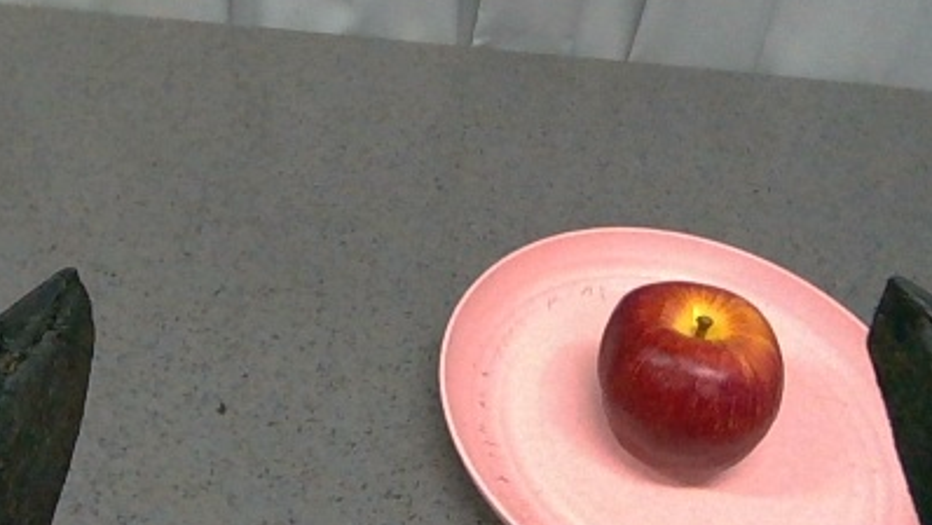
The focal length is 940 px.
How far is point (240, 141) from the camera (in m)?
0.634
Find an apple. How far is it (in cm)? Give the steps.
Pixel: (687, 355)
Edges: (690, 282), (690, 479)
Size in pixels = 479 − 282 = 197 px
True size ≈ 8.4 cm
Depth = focal length × true size ÷ size in pixels = 940 × 8.4 ÷ 197 = 40.1 cm
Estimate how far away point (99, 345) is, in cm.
47.5
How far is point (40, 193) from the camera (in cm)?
57.7
